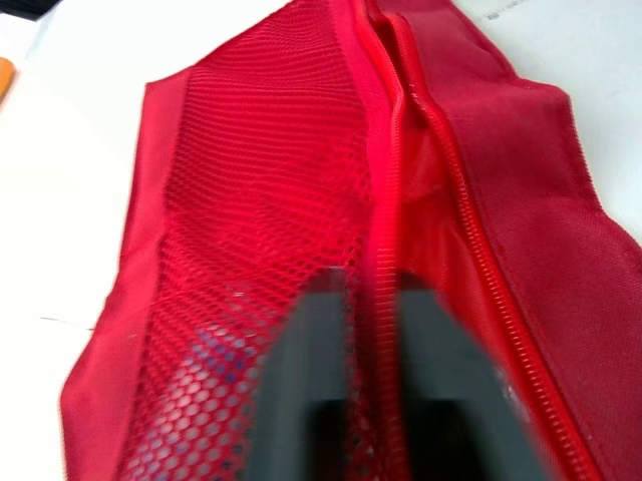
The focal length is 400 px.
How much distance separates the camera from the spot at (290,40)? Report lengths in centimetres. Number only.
19
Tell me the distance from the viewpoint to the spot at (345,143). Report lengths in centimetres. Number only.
14
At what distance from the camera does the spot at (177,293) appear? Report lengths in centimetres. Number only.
13
